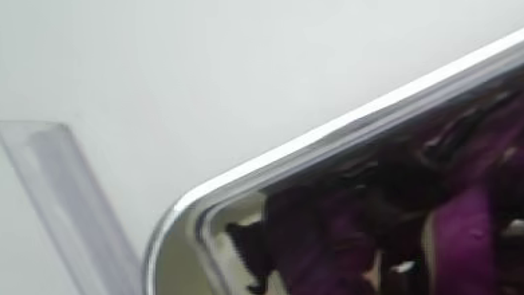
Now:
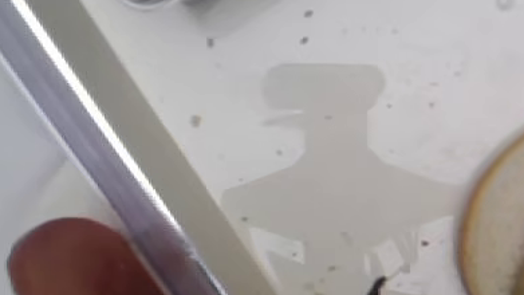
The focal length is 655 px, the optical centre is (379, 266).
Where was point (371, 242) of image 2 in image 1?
out of view
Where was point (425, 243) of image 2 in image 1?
out of view
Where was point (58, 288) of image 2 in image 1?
out of view
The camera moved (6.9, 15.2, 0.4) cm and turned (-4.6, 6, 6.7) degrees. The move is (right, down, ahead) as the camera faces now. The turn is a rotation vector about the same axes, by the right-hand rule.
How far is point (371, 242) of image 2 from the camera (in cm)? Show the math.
Match in image 1: out of view, so can't triangulate
Estimated depth ≈ 23.4 cm
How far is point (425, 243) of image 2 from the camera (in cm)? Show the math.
Match in image 1: out of view, so can't triangulate
Estimated depth ≈ 23.5 cm
